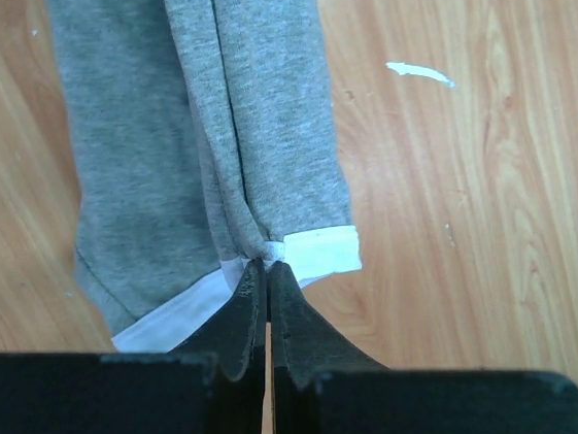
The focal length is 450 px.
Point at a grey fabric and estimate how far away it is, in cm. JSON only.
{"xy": [191, 58], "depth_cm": 15.7}
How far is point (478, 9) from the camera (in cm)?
19.5
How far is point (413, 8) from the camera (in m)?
0.191
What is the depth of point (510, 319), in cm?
23.3
